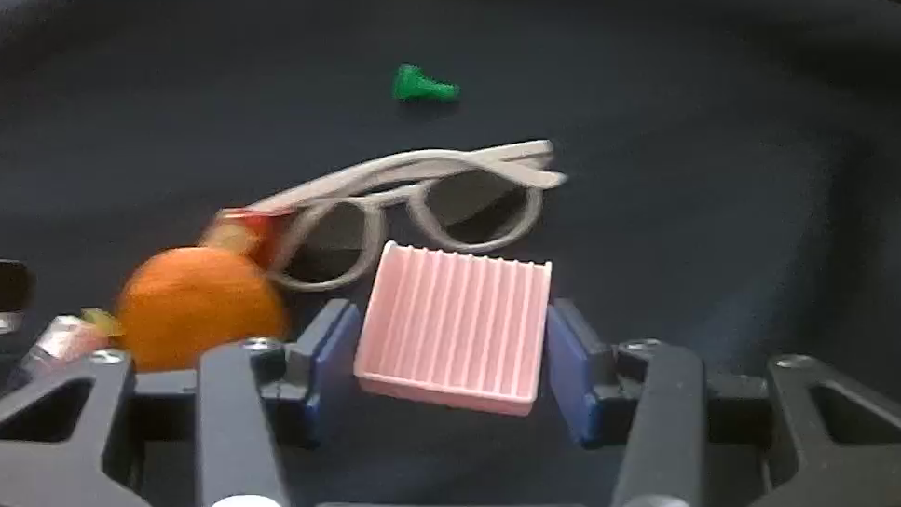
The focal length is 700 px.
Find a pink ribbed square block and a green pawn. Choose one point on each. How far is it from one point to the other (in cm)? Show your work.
Pink ribbed square block: at (456, 329), depth ~ 12.8 cm
Green pawn: at (423, 84), depth ~ 31.1 cm
Offset across the image ~ 6.7 cm
Depth offset = 31.1 - 12.8 = 18.3 cm
Total distance = sqrt(offset across the image**2 + depth offset**2) = sqrt(6.7**2 + 18.3**2) = 19.5 cm
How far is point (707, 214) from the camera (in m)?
0.25
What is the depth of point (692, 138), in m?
0.28
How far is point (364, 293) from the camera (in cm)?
24.5
